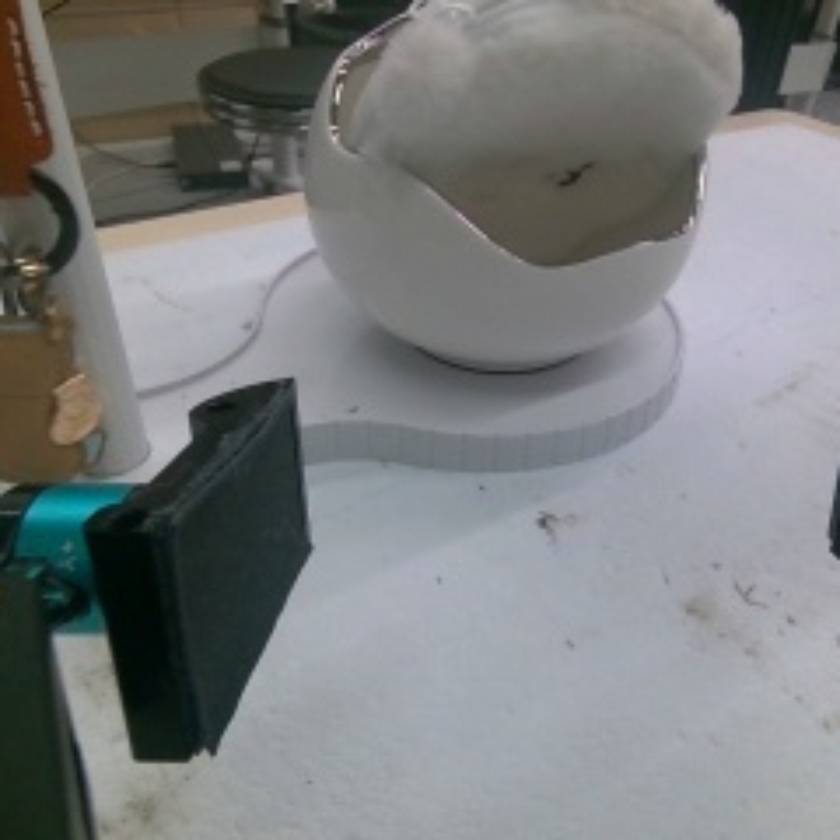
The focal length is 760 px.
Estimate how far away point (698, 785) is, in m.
0.17
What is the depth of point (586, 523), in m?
0.24
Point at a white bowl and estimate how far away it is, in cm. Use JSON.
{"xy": [502, 313], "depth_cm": 23.3}
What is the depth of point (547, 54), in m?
0.20
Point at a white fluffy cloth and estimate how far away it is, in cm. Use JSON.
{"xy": [547, 103], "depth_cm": 20.7}
